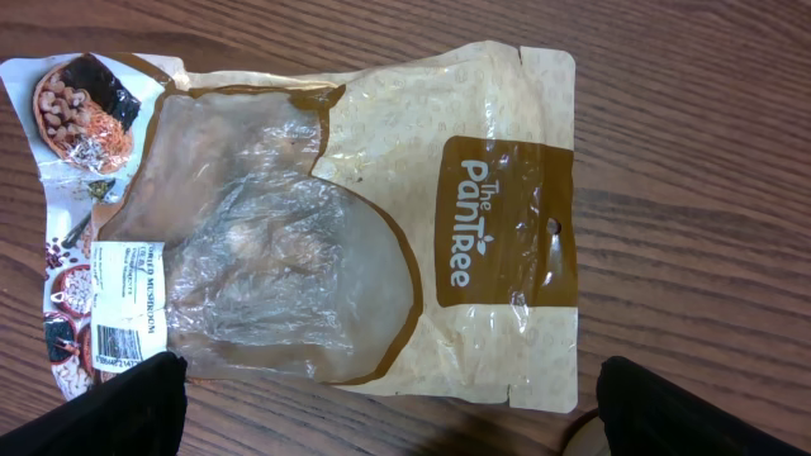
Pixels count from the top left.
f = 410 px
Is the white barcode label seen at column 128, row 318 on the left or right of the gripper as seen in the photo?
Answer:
I'm going with left.
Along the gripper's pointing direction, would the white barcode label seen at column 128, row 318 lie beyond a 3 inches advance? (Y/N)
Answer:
N
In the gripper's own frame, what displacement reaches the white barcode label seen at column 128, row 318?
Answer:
It's 4.0 inches left, 0.9 inches down and 2.0 inches forward.
